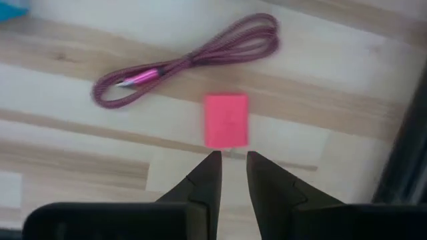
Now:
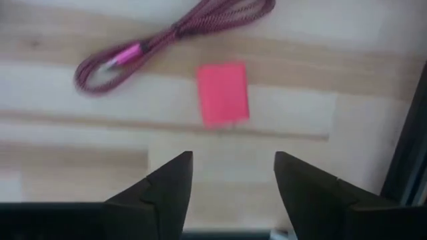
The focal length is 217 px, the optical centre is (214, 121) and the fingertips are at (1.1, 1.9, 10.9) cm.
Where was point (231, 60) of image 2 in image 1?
[235, 90]
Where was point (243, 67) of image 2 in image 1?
[246, 99]
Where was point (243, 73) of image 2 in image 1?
[246, 104]
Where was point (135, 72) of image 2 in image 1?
[148, 92]
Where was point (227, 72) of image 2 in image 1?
[232, 102]
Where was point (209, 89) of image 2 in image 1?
[214, 115]
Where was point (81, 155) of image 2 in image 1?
[85, 162]
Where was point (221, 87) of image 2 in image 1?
[225, 114]
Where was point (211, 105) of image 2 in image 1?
[214, 130]
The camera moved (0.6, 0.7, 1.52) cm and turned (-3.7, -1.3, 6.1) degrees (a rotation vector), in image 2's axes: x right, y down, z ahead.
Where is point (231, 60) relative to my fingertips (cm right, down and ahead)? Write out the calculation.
Same point in image 1: (235, 90)
Lens distortion: small
Corrected for the turn = (235, 90) rotated by (3.7, 1.3, -6.1) degrees = (236, 73)
Shift in y = 73 − 60 = 13 px
Pixels from centre = 73 − 121 = -48 px
Depth = (focal length × move down − pixels from centre × move ahead) / shift = (217 × 0.7 − (-48) × 1.52) / 13 = (151.9 − (-72.96)) / 13 = 224.86 / 13 = 17.3 cm
Right of the camera = (x − centre x) × depth / focal length = (231 − 214) × 17.3 / 217 = 1.4 cm
Down from the camera = (y − centre y) × depth / focal length = (60 − 121) × 17.3 / 217 = -4.9 cm
From the fingertips = (right, down, depth) − fingertips = (1.4, -4.9, 17.3) − (1.1, 1.9, 10.9) = (0.3, -6.8, 6.4) cm
Would closing now pinch that exact spot? no
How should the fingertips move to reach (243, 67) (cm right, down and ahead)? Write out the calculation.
Same point in image 1: (246, 99)
Lens distortion: small
Corrected for the turn = (246, 99) rotated by (3.7, 1.3, -6.1) degrees = (248, 81)
Shift in y = 81 − 67 = 14 px
Pixels from centre = 81 − 121 = -40 px
Depth = (focal length × move down − pixels from centre × move ahead) / shift = (217 × 0.7 − (-40) × 1.52) / 14 = (151.9 − (-60.8)) / 14 = 212.7 / 14 = 15.2 cm
Right of the camera = (x − centre x) × depth / focal length = (243 − 214) × 15.2 / 217 = 2.0 cm
Down from the camera = (y − centre y) × depth / focal length = (67 − 121) × 15.2 / 217 = -3.8 cm
From the fingertips = (right, down, depth) − fingertips = (2.0, -3.8, 15.2) − (1.1, 1.9, 10.9) = (0.9, -5.7, 4.3) cm
Would closing now pinch that exact spot? no
